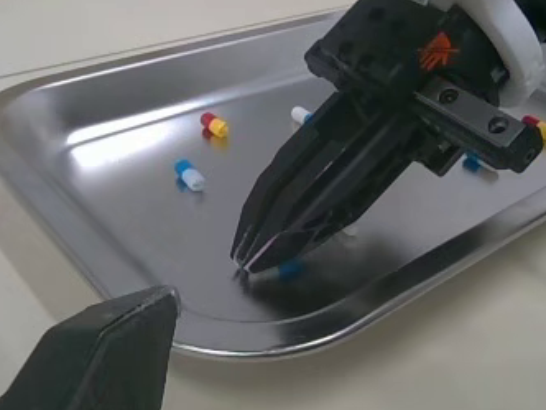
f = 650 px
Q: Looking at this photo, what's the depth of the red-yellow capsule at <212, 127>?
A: 12.6 inches.
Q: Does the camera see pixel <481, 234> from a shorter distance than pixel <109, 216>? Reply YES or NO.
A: YES.
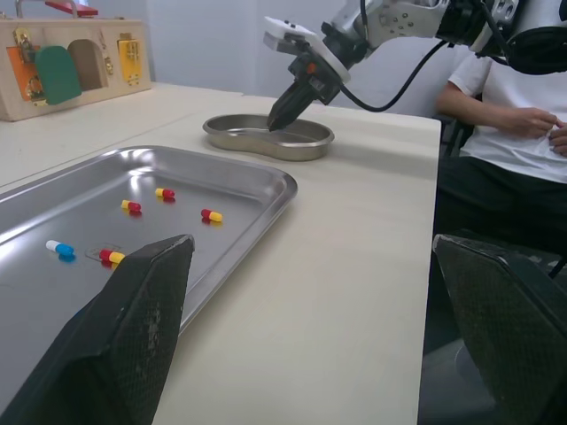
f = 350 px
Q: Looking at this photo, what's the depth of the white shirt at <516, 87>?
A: 37.8 inches.
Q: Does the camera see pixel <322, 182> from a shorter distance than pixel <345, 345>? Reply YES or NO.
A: NO.
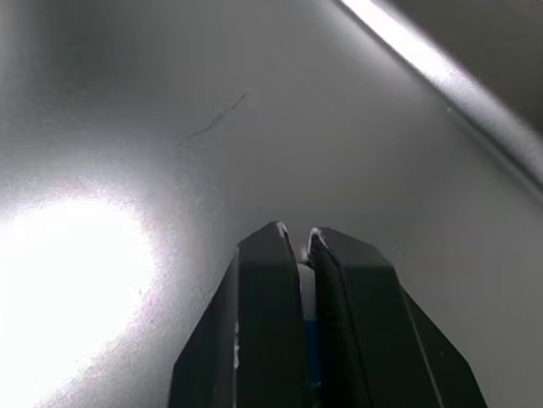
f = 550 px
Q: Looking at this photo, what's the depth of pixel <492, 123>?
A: 5.4 inches.
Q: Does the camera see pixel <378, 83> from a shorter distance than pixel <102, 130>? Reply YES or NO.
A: NO.
